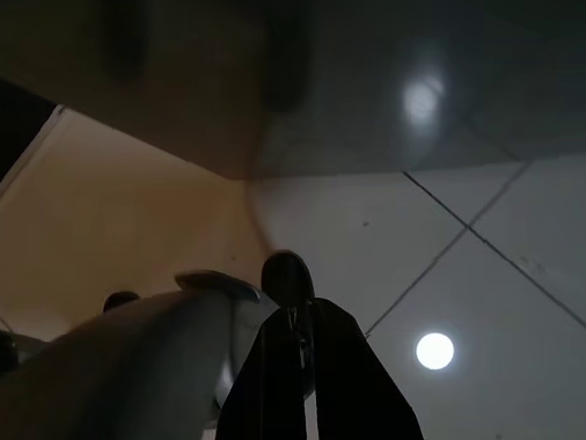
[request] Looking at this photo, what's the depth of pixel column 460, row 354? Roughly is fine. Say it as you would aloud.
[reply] Five hundred seventy-eight millimetres
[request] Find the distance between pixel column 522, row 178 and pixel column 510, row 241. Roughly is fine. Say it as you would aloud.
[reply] Seventy-nine millimetres
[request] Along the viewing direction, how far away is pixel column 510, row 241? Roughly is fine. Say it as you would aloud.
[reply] Five hundred ninety-one millimetres
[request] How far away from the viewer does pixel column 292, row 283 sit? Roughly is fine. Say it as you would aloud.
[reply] Six hundred millimetres
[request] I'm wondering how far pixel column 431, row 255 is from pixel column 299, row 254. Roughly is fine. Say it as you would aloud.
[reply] One hundred sixty-seven millimetres
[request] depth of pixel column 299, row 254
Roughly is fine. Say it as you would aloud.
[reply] Six hundred twenty-three millimetres
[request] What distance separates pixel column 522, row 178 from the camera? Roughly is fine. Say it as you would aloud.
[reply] Five hundred ninety-seven millimetres
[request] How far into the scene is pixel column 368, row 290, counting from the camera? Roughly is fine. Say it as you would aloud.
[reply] Six hundred seven millimetres
